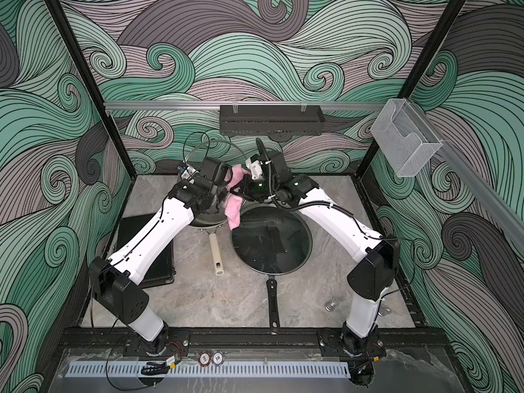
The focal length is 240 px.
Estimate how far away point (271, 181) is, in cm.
60.7
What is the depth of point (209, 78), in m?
0.91
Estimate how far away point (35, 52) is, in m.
0.68
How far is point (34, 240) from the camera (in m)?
0.67
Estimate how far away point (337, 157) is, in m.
1.21
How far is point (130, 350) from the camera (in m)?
0.74
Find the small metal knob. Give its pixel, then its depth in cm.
(329, 306), 80.4 cm
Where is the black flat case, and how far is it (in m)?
(161, 266), 0.494 m
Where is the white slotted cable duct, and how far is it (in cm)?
(75, 370), 71.1 cm
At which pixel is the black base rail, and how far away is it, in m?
(376, 340), 0.749 m
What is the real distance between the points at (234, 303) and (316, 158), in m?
0.80
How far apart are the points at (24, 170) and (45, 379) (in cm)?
60.8
